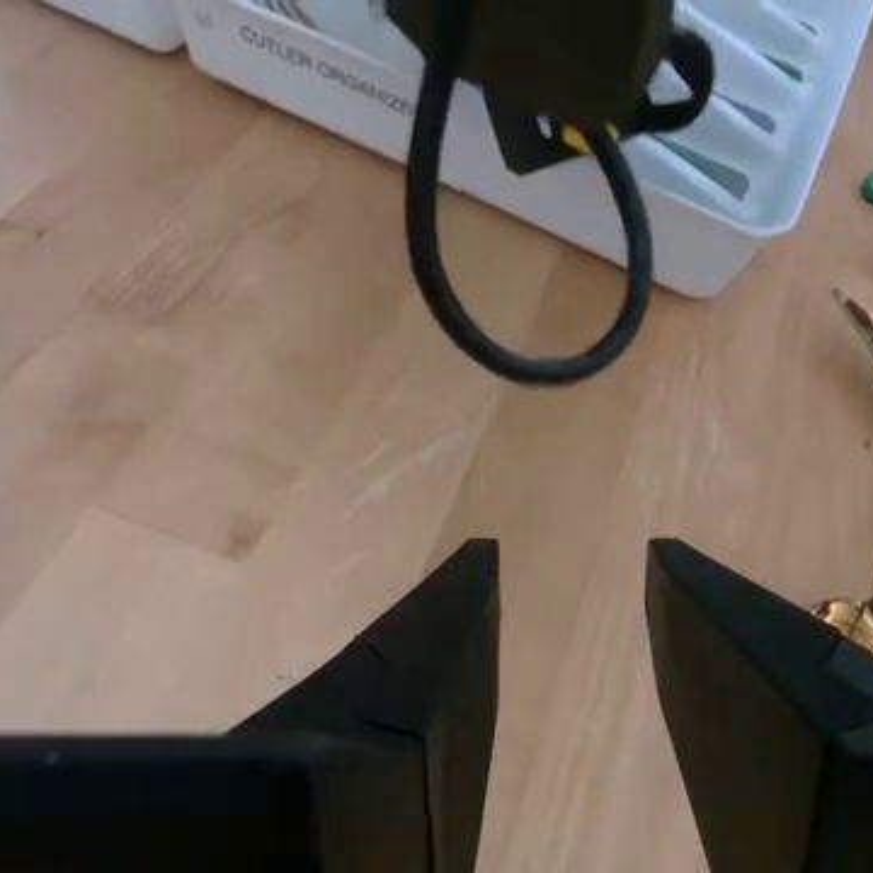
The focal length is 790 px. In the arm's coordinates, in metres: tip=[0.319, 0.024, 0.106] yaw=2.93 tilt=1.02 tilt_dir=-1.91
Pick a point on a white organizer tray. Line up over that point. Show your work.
White organizer tray: at (260, 49)
Spot straight below the gripper: (458, 789)
Gap right in the picture ≈ -0.097 m
Gap up in the picture ≈ 0.270 m
Picture right, in the arm's axes = (cos(yaw), sin(yaw)) = (cos(2.93), sin(2.93)) = (-0.978, 0.210)
Picture up, in the arm's axes = (-sin(yaw), cos(yaw)) = (-0.210, -0.978)
Move = gap right × picture right + gap up × picture up = -0.097 × (-0.978, 0.210) + 0.270 × (-0.210, -0.978) = (0.038, -0.284) m
New position = tip + move = (0.319, 0.024) + (0.038, -0.284) = (0.357, -0.260) m
Distance to move = √(0.038² + (-0.284)²) = 0.287 m
Lined up before the move (within 0.02 m)? 0.287 ≥ 0.02, so no
